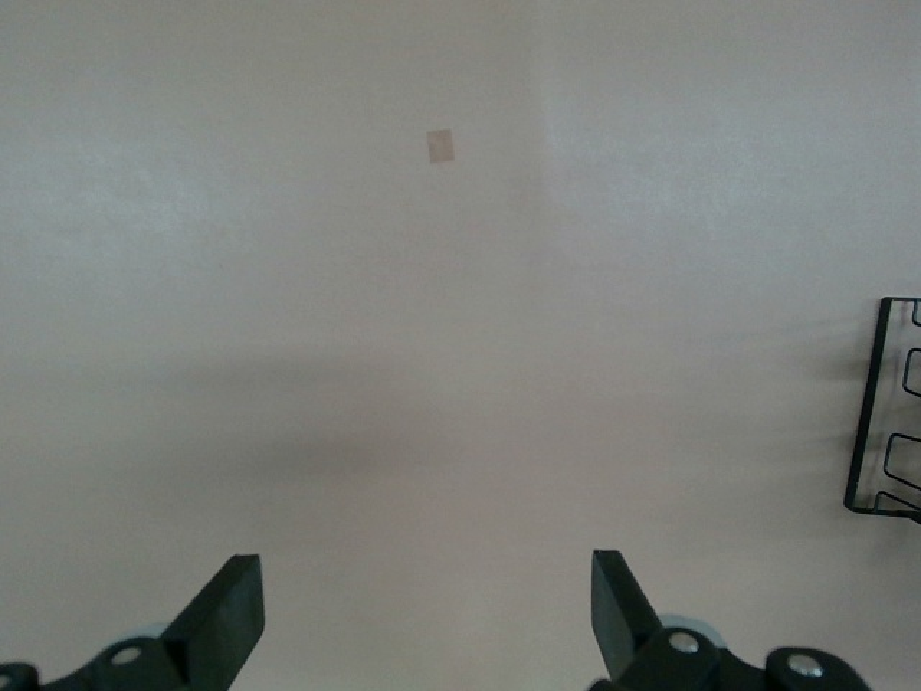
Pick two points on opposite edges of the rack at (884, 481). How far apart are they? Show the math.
Physical size ≈ 22.7 cm
Opposite edges: (882, 300), (882, 514)
Size in the image = 514 − 300 = 214 px
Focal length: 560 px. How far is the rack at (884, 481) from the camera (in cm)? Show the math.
Distance from the camera = focal length × physical size ÷ size in the image = 560 × 22.7 ÷ 214 = 59.4 cm
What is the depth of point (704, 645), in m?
0.10
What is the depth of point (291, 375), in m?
0.58
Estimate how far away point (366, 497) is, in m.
0.60
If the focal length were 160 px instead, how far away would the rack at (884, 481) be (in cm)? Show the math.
Distance from the camera = focal length × physical size ÷ size in the image = 160 × 22.7 ÷ 214 = 17.0 cm
